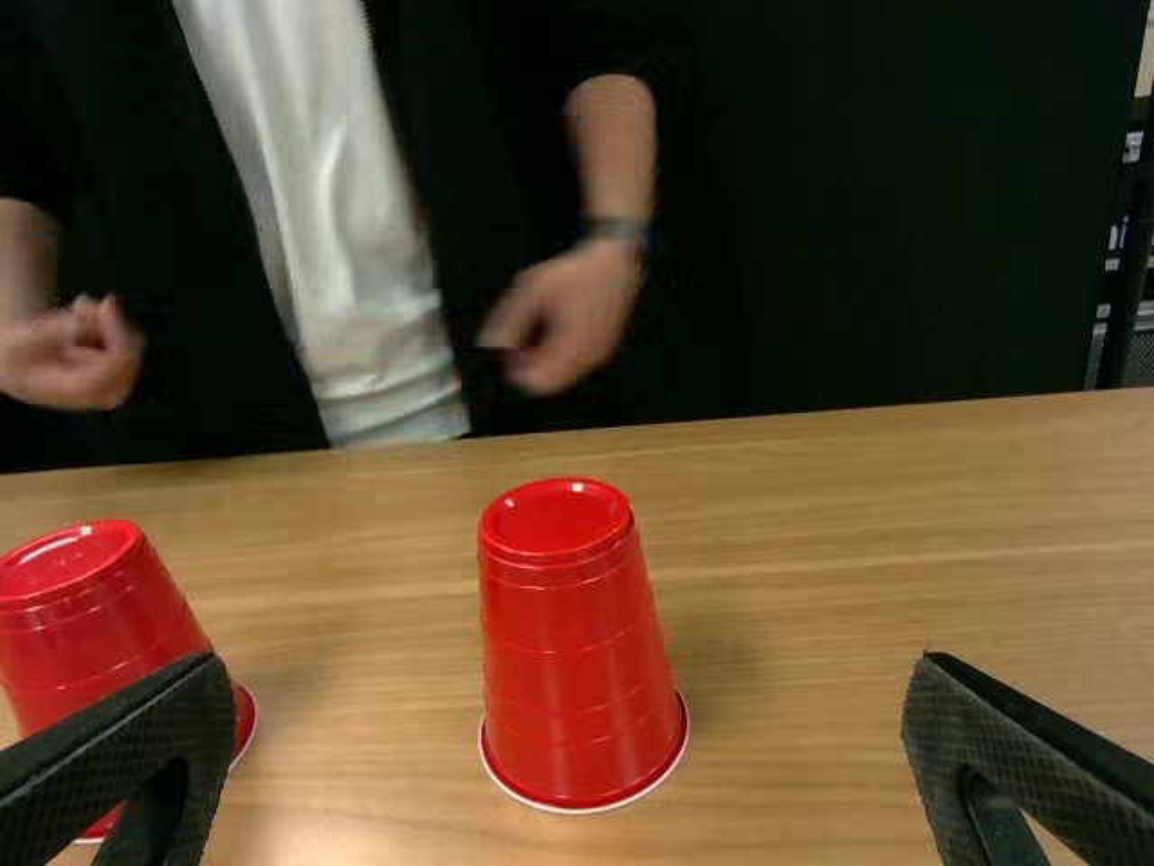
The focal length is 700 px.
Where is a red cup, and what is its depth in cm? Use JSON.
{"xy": [586, 720], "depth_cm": 27.3}
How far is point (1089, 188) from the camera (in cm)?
67.5
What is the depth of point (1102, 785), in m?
0.060
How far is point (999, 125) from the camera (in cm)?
65.9
